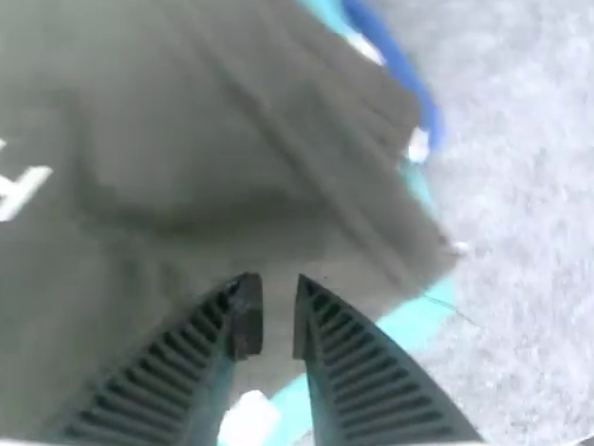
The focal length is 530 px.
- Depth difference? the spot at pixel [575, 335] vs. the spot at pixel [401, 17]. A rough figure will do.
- Roughly 55 mm
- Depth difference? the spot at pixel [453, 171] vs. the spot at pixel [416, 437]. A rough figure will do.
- Roughly 166 mm
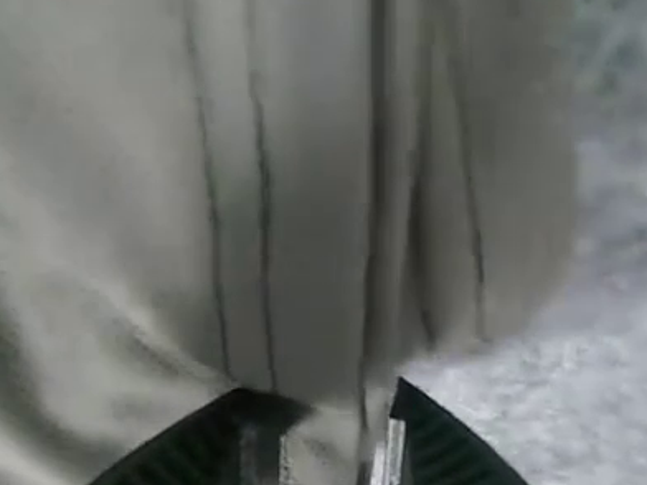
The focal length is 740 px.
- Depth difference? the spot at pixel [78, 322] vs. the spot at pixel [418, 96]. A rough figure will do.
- Roughly 25 mm
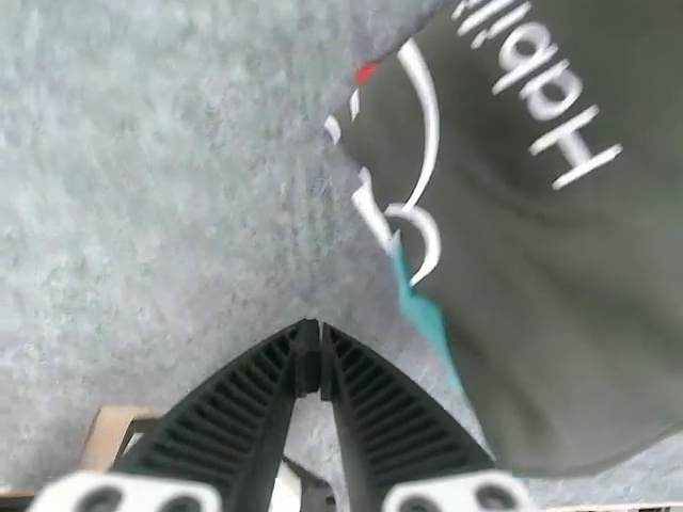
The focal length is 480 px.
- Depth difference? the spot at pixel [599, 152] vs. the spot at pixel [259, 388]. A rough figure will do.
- Roughly 47 mm
